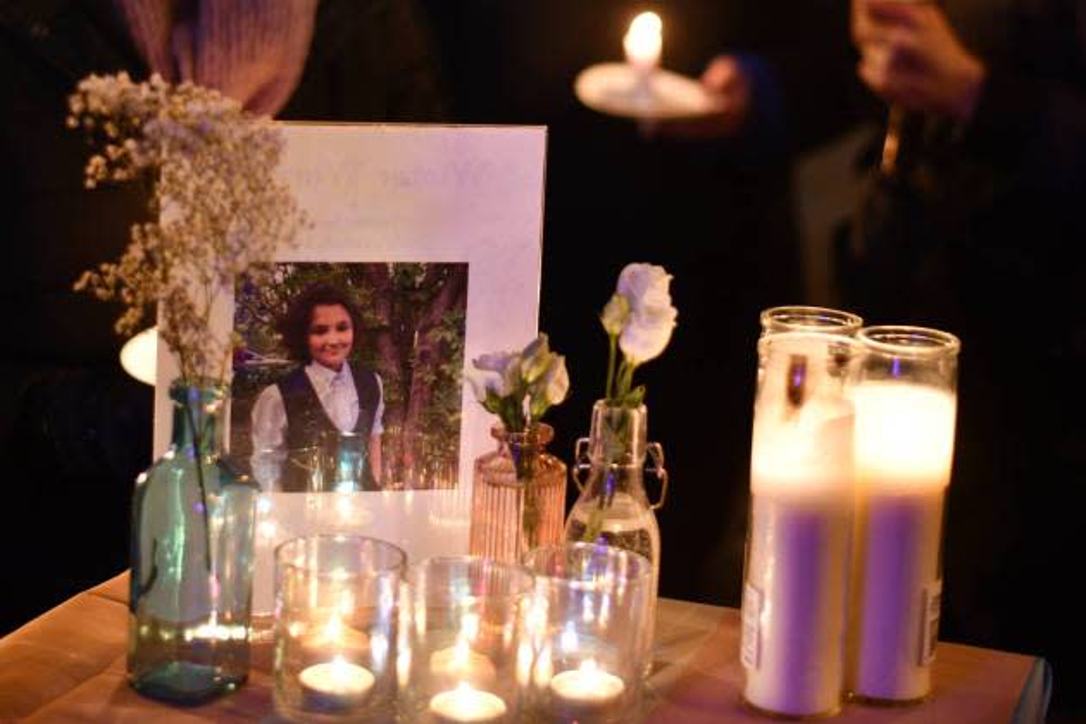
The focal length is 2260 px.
**Find the distance between the framed photograph and the camera.**
~1.3 m

**Find the distance between the small glass candle holder at (898, 509) and the camera.**
~1.2 m

**Find the distance between the copper textured vase at (518, 495) and the camera.**
~1.3 m

**Find the distance between the votive candle in glass holder at (798, 526) and the camera.**
~1.2 m

**Find the distance between pixel (928, 102) and the camera.**
~1.3 m

